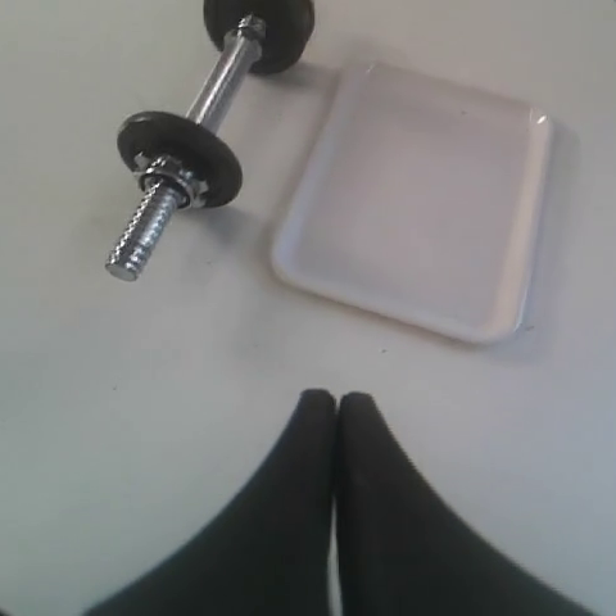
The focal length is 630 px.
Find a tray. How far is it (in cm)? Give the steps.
Pixel: (424, 193)
Opposite edges: (307, 167), (536, 234)
Size in pixels = sqrt((536 - 307)**2 + (234 - 167)**2) = 239 px
Physical size ~ 20.3 cm
Distance from the camera = focal length * physical size / size in pixels = 630 * 20.3 / 239 = 53.5 cm
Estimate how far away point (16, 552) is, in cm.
39.1
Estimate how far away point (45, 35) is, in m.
0.630
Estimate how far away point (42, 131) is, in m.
0.567
